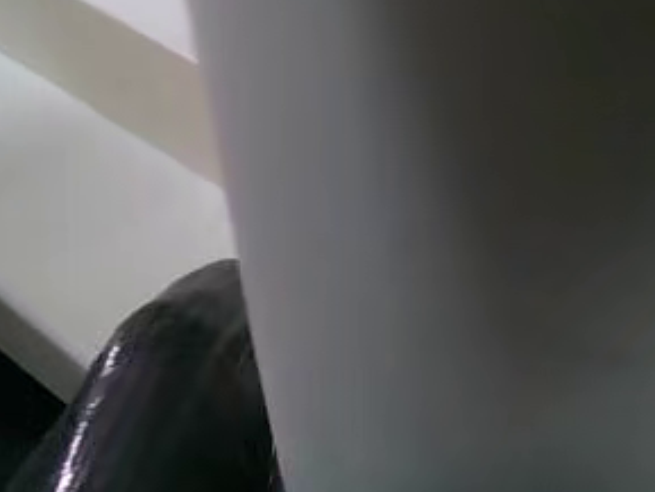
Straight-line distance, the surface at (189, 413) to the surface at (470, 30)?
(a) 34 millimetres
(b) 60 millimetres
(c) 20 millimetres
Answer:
a
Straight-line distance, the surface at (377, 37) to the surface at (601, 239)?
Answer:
16 millimetres
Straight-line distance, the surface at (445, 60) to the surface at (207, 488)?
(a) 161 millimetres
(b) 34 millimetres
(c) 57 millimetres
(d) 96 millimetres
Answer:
b
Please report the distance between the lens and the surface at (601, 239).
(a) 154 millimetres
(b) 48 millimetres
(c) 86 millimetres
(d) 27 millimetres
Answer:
b
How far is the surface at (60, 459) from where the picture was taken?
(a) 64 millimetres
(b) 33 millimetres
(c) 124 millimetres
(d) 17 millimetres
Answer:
a
